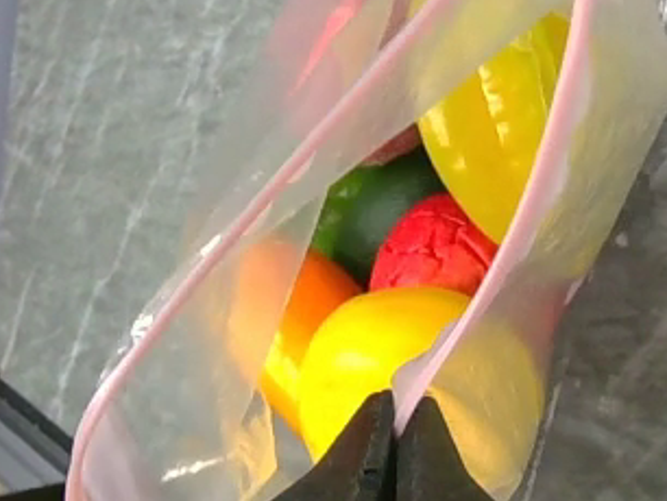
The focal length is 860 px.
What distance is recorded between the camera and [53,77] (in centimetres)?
63.3

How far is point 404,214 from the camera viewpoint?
368 mm

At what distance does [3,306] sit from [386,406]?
62.2 cm

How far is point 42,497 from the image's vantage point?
301mm

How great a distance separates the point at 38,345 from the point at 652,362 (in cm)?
48.6

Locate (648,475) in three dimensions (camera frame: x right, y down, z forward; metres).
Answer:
(0.122, 0.087, 0.316)

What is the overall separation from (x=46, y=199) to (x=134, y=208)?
0.366ft

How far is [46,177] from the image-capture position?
25.29 inches

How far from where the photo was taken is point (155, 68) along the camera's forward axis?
0.545 meters

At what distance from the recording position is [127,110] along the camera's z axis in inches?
22.37

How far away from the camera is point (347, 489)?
0.097 m

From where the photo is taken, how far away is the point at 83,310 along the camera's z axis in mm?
613

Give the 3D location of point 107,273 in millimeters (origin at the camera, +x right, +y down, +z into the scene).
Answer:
(-148, 16, 588)

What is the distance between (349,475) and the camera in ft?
0.333

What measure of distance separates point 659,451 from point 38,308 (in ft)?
1.599

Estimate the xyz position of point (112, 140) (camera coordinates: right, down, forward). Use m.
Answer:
(-0.142, -0.071, 0.582)
